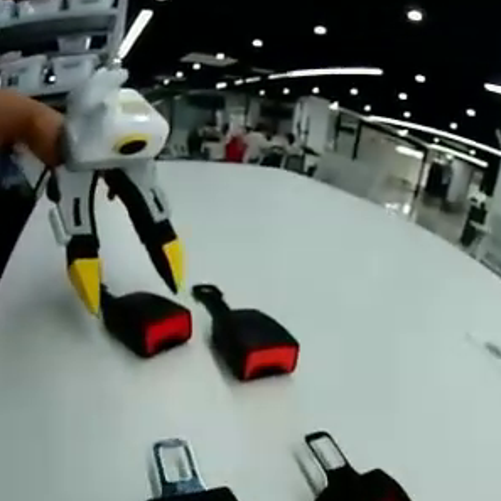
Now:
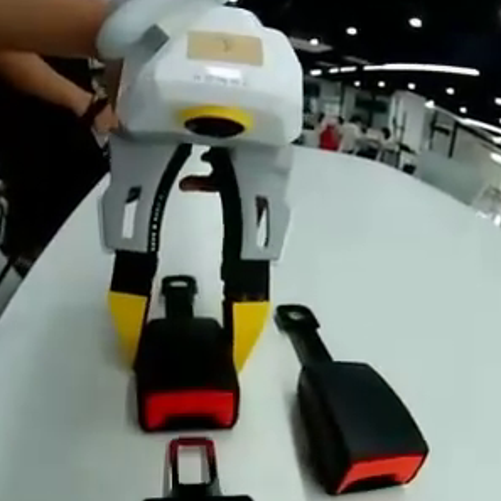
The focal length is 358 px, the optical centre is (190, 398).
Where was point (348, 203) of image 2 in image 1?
[246, 209]
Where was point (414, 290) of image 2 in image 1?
[298, 267]
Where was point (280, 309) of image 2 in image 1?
[195, 288]
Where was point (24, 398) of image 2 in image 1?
[24, 358]
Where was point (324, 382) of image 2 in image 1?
[227, 321]
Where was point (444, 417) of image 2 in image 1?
[320, 340]
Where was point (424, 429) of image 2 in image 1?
[304, 347]
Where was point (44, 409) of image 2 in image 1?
[41, 361]
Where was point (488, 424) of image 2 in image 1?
[358, 343]
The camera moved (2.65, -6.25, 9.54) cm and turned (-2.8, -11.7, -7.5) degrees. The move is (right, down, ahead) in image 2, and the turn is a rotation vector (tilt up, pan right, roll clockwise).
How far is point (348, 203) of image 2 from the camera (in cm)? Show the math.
Same point in image 1: (246, 209)
Lens distortion: too large to triangulate
Depth ≈ 52.3 cm
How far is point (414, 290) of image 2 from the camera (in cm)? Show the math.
Same point in image 1: (298, 267)
Lens distortion: too large to triangulate
Depth ≈ 30.8 cm
